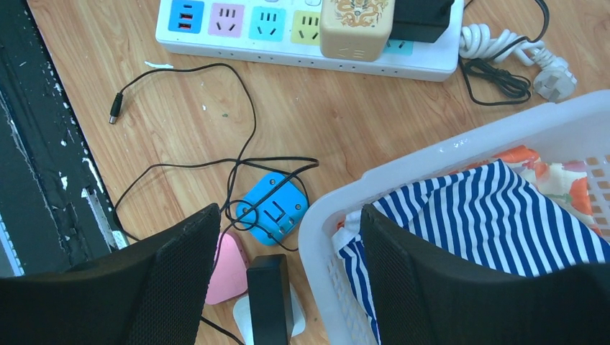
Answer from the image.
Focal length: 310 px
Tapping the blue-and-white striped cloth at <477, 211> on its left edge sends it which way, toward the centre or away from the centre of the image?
Away from the centre.

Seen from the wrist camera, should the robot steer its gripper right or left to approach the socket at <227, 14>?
Left.

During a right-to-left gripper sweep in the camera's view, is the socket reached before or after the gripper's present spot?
After.

